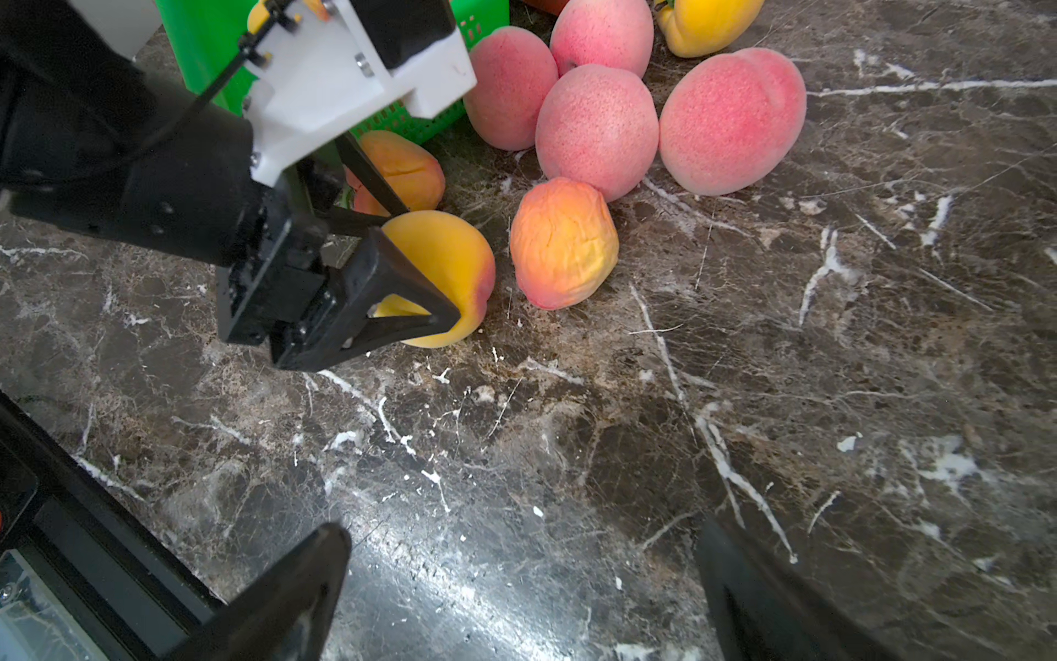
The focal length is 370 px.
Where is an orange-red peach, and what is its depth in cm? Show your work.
Location: (563, 232)
Opposite edges: (510, 255), (615, 229)
Size in the image = √((615 − 510)² + (255 − 229)²) = 108 px
Real size ≈ 6.4 cm
Depth = focal length × real size / size in the image = 370 × 6.4 / 108 = 21.9 cm
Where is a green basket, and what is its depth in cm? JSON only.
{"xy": [203, 23], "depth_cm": 33.0}
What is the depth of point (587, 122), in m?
0.228
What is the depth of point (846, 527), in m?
0.199
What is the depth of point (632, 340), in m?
0.252
